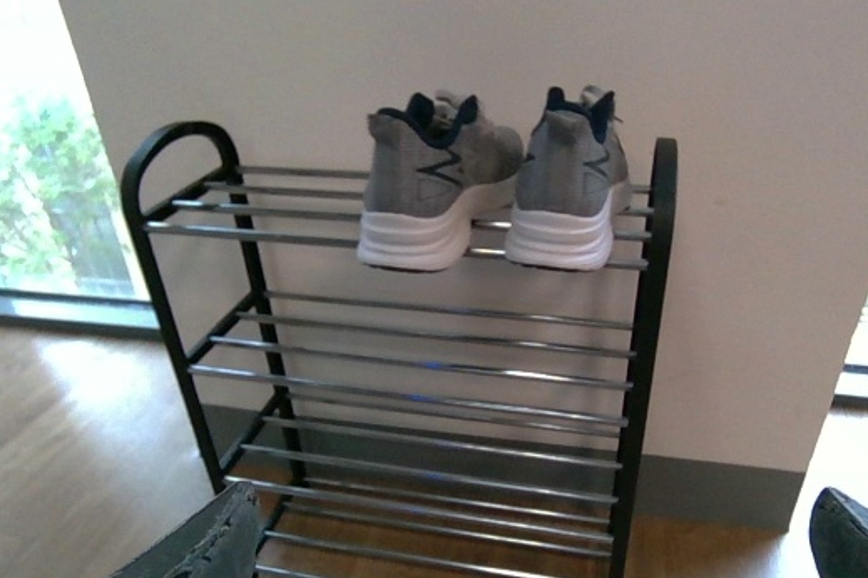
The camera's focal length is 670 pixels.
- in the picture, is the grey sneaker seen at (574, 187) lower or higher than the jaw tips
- higher
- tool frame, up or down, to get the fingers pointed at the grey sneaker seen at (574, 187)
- down
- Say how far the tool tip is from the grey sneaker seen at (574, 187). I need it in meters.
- approximately 0.381 meters
